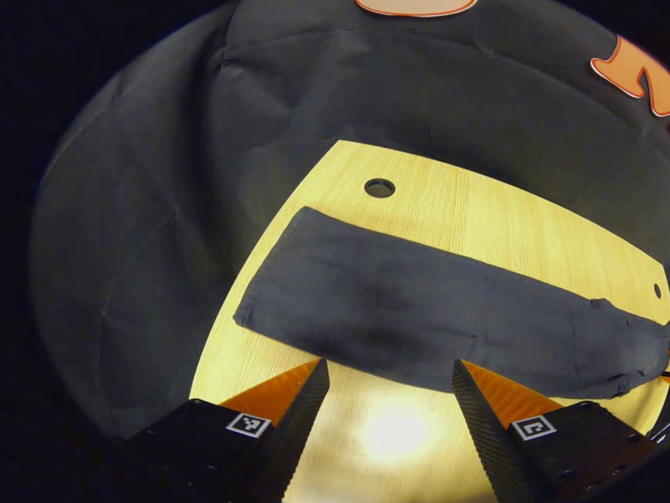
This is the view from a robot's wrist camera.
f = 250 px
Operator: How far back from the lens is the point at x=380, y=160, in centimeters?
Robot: Seen from the camera, the point at x=380, y=160 lies at a depth of 49.2 cm.
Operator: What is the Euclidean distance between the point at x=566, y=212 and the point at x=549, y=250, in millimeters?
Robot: Straight-line distance, the point at x=566, y=212 to the point at x=549, y=250: 194 mm.
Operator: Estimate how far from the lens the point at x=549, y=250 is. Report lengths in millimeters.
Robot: From the lens, the point at x=549, y=250 is about 328 mm away.
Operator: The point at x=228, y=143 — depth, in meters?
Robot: The range from the camera to the point at x=228, y=143 is 0.627 m.
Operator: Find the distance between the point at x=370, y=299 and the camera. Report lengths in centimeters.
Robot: The camera is separated from the point at x=370, y=299 by 30.4 cm.
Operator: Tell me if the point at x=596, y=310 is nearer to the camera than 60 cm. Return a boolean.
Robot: True
